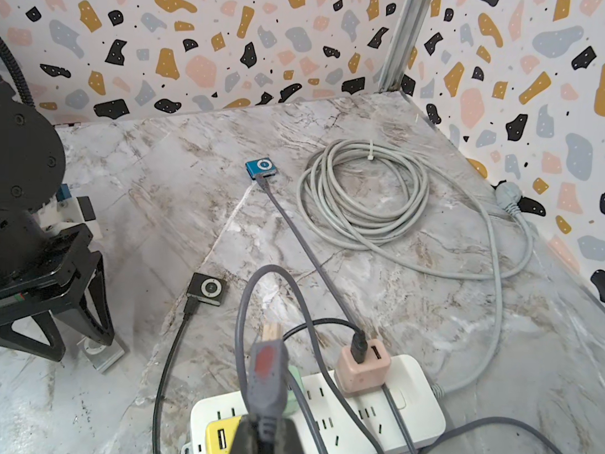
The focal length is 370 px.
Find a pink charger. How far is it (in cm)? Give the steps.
Position in the image: (363, 366)
Edges: (335, 374), (391, 360)
Apparent size = √((391 − 335)² + (374 − 360)²) = 58 px
Actual size ≈ 4.9 cm
Distance = focal length × actual size / apparent size = 370 × 4.9 / 58 = 31.3 cm
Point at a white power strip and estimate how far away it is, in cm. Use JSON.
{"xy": [415, 415], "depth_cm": 33.9}
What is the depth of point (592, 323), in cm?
46.1
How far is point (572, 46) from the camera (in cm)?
49.1
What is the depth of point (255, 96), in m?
0.755
